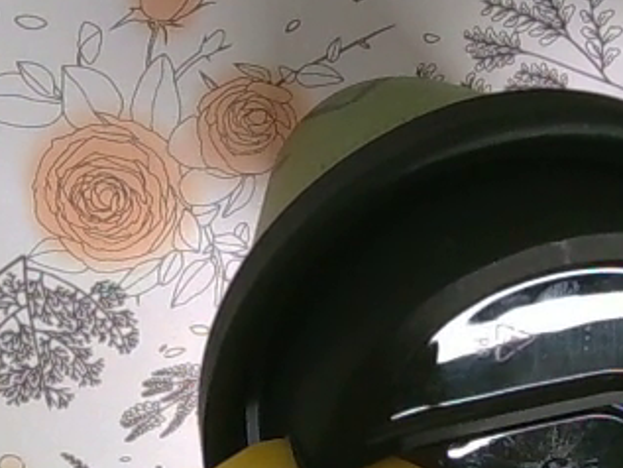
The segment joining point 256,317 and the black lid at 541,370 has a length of 3.5 cm.
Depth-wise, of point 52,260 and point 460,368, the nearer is point 460,368.
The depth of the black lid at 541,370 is 9.2 cm.
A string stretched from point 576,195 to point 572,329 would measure 1.5 cm.
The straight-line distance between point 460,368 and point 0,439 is 18.2 cm.
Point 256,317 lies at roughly 9.6 cm from the camera.
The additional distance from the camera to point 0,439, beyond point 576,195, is 13.8 cm.
